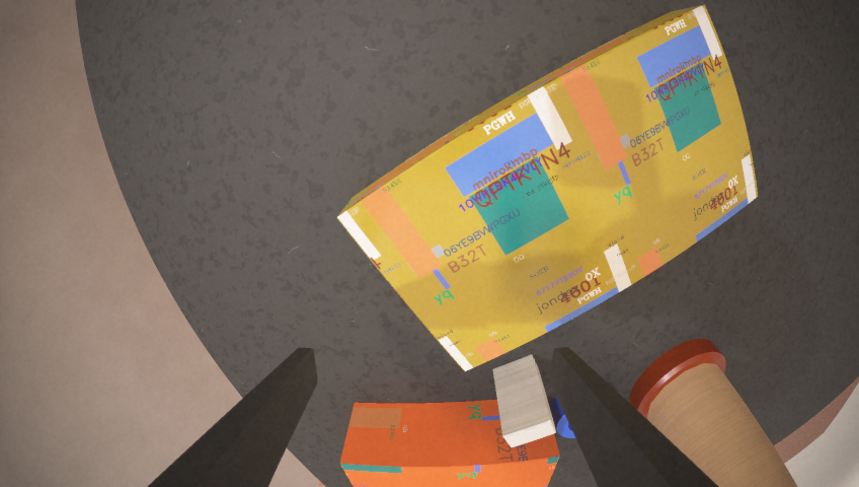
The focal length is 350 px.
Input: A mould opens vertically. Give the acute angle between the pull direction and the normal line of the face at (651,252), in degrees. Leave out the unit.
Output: 0
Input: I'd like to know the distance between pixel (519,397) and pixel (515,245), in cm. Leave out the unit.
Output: 10
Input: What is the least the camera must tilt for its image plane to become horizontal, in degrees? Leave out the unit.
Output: 25
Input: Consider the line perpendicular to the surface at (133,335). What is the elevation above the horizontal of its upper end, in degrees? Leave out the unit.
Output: 0
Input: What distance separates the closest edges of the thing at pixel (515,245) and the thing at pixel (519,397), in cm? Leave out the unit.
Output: 3
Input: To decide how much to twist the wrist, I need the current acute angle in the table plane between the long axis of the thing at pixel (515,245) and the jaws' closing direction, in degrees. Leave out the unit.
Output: 33
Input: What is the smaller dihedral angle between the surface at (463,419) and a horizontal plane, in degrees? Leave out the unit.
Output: 90
